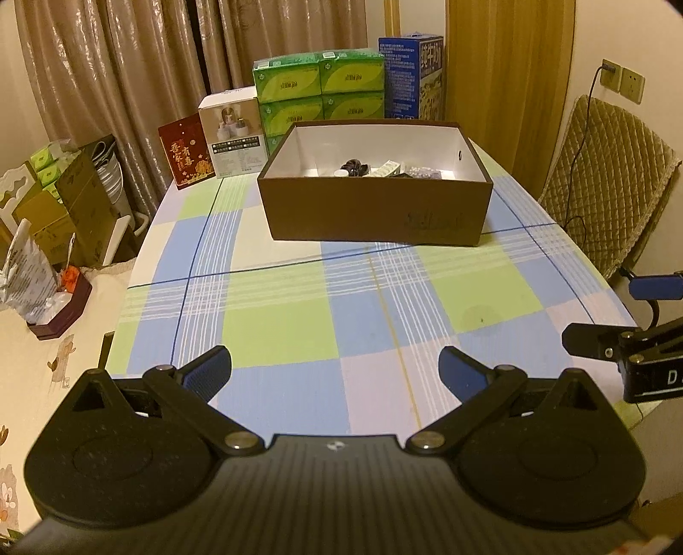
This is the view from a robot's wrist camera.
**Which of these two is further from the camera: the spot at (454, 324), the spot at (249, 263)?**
the spot at (249, 263)

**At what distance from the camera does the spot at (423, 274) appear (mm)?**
439 millimetres

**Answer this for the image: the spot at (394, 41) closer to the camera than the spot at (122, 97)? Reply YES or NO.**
YES

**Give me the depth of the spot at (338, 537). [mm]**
37 millimetres

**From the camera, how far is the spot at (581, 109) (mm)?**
659 millimetres

